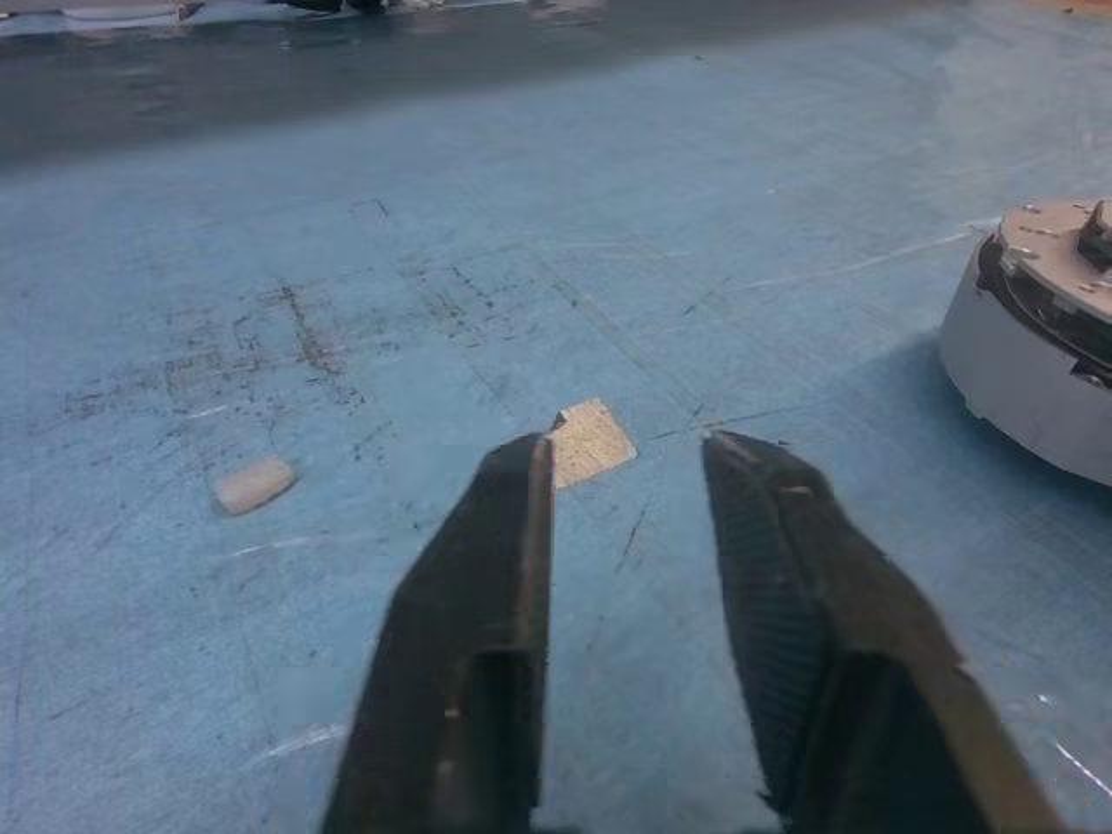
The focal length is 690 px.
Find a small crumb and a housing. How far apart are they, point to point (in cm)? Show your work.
Small crumb: pixel (252, 483), depth: about 16.3 cm
Housing: pixel (1043, 348), depth: about 14.8 cm
Difference across the image: about 18.1 cm
Depth difference = 16.3 - 14.8 = 1.5 cm
Distance = sqrt(difference across the image^2 + depth difference^2) = sqrt(18.1^2 + 1.5^2) = 18.2 cm
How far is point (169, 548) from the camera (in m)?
0.15
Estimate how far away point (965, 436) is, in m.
0.17
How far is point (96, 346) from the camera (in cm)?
20.8
